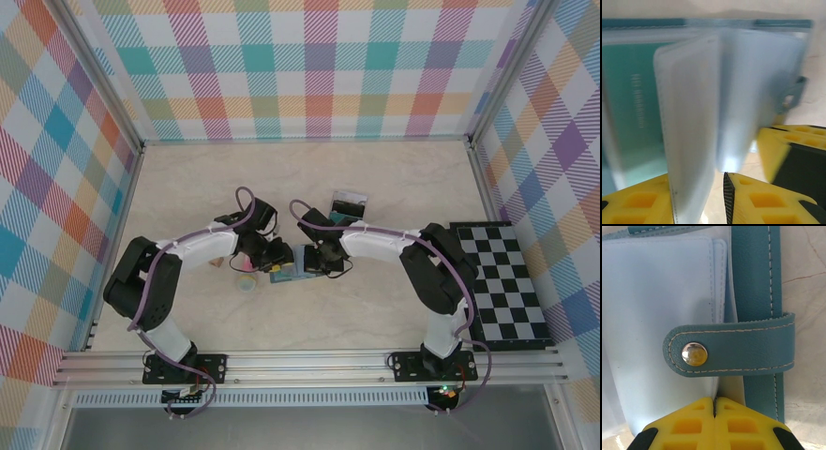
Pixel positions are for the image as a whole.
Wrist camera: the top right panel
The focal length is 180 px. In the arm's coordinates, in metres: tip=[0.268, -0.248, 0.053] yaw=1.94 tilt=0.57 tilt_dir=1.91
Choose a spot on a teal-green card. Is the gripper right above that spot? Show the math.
Teal-green card: pixel (634, 116)
Where the gripper would land: (697, 174)
Offset right in the picture: about -0.022 m
Offset up in the picture: about 0.032 m
Picture right, in the arm's axes = (cos(yaw), sin(yaw)) = (cos(1.94), sin(1.94)) = (-0.361, 0.933)
Picture up, in the arm's axes = (-sin(yaw), cos(yaw)) = (-0.933, -0.361)
Move = offset right * picture right + offset up * picture up = -0.022 * (-0.361, 0.933) + 0.032 * (-0.933, -0.361) = (-0.022, -0.032) m
Target = tip + move = (0.268, -0.248) + (-0.022, -0.032) = (0.246, -0.280) m
Length of the move = sqrt((-0.022)^2 + (-0.032)^2) = 0.039 m
Lined up (within 0.02 m)? 0.039 >= 0.02, so no
